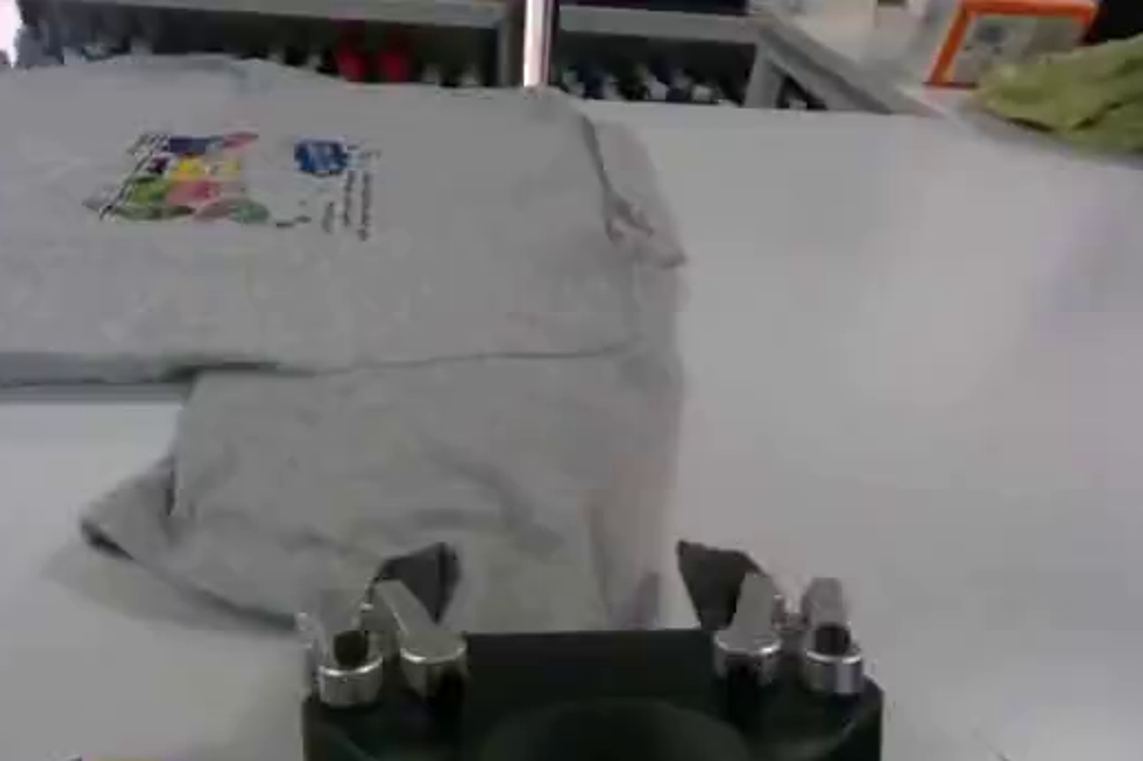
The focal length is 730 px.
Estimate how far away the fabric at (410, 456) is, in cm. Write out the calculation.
True span ≈ 18.7 cm
Opposite edges: (153, 468), (670, 445)
Apparent span = sqrt((670 - 153)^2 + (468 - 445)^2) = 518 px
Distance from the camera = focal length * true span / apparent span = 730 * 18.7 / 518 = 26.4 cm
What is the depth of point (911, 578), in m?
0.25
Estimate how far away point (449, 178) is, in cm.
46.0
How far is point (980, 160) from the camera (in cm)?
59.9
